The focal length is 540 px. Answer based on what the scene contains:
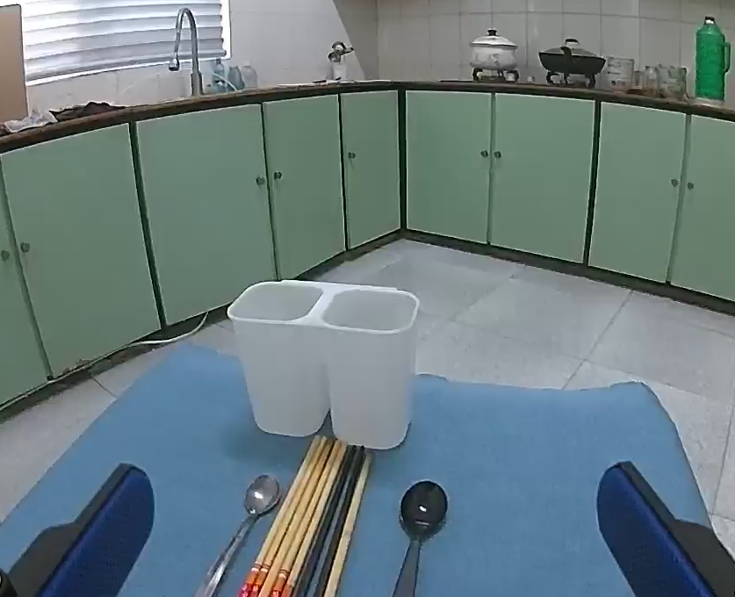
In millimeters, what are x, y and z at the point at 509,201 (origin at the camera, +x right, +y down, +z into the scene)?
(605, -418, 2226)

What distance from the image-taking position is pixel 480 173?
2.27 metres

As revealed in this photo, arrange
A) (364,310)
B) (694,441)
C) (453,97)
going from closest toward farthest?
(364,310)
(694,441)
(453,97)

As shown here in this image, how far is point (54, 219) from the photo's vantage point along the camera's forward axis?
1.29 meters

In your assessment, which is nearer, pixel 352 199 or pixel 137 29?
pixel 137 29

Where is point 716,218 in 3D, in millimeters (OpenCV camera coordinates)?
(1278, -309, 1670)

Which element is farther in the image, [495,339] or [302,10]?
[302,10]

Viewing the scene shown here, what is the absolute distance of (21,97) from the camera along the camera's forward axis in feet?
4.22

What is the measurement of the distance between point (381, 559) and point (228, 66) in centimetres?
226.2

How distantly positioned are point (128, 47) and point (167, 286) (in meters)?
1.01

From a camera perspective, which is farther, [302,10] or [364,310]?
[302,10]

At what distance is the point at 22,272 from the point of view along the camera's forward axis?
1.25 meters

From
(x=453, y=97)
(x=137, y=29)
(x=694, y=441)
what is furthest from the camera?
(x=453, y=97)

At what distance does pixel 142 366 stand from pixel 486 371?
103.4 centimetres

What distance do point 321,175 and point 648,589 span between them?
2072mm

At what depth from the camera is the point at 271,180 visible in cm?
186.2

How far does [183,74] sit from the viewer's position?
198.9 centimetres

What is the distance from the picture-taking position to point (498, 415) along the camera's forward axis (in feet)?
1.62

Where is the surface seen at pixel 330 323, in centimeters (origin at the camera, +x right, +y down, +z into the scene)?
(-2.9, 2.0, 42.7)

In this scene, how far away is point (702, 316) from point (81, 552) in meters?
2.12

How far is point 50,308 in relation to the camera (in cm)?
133.6

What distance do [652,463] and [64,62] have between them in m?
2.10

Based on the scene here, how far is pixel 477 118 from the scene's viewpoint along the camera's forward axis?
2181 mm
